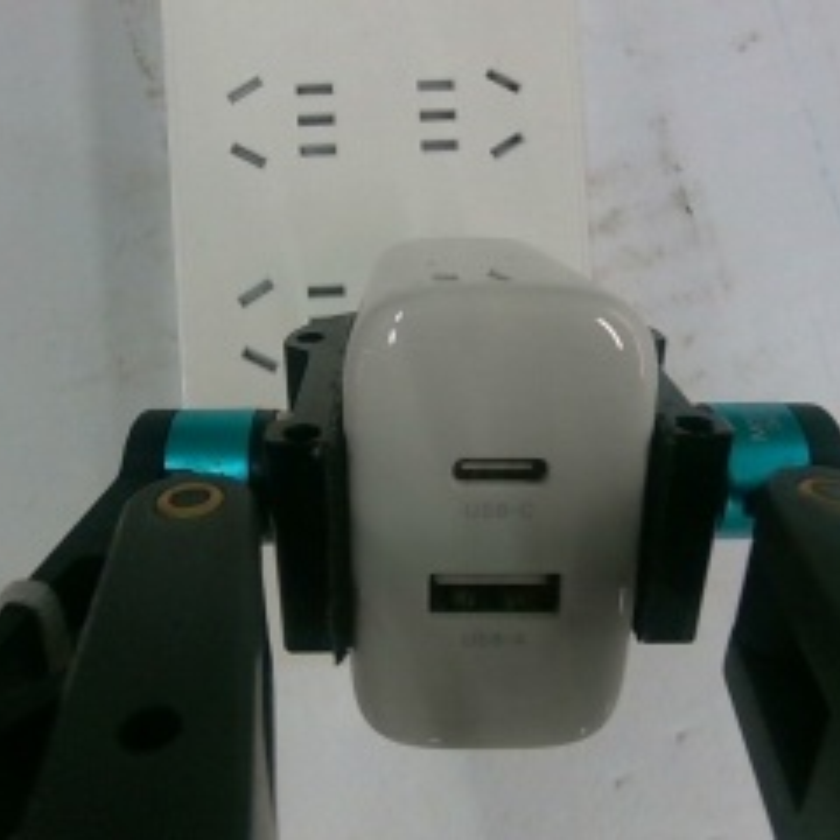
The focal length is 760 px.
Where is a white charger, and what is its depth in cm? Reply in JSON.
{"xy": [491, 509], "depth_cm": 8.8}
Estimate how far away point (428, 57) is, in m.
0.159
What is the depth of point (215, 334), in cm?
15.6
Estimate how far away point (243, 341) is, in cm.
15.6
